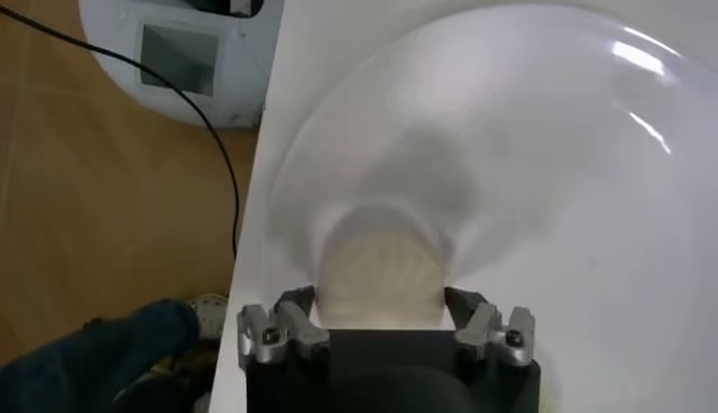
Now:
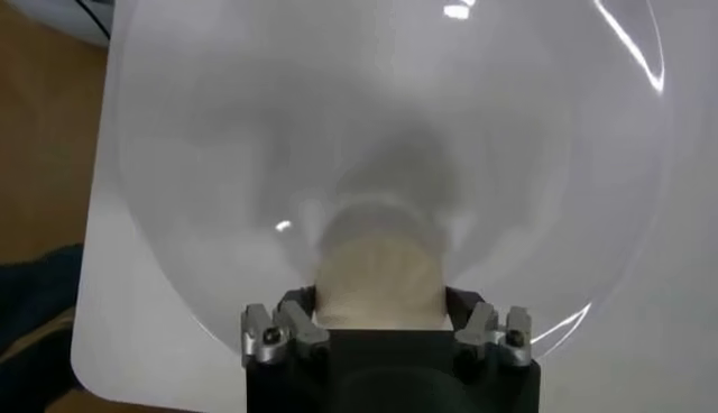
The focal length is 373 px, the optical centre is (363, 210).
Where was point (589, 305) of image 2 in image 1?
out of view
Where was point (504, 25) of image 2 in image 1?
[604, 157]
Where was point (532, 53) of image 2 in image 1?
[634, 182]
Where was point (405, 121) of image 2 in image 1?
[509, 248]
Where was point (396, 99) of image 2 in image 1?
[500, 228]
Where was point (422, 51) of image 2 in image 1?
[524, 184]
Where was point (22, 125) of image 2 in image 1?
[127, 191]
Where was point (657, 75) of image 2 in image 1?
out of view
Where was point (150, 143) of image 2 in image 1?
[284, 274]
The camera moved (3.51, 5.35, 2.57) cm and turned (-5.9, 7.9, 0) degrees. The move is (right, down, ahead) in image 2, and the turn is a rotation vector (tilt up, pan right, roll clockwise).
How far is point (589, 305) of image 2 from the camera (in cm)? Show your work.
In image 1: out of view, so can't triangulate
Depth ≈ 25.7 cm
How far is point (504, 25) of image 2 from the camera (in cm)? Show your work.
In image 1: (604, 157)
Lens distortion: small
Corrected for the turn = (604, 157) rotated by (5.9, -7.9, 0) degrees = (540, 123)
Disparity in y = 123 − 25 = 98 px
Pixels from centre = 123 − 210 = -87 px
Depth = (focal length × move down − pixels from centre × move ahead) / disparity = (373 × 5.35 − (-87) × 2.57) / 98 = (1995.55 − (-223.59)) / 98 = 2219.14 / 98 = 22.6 cm
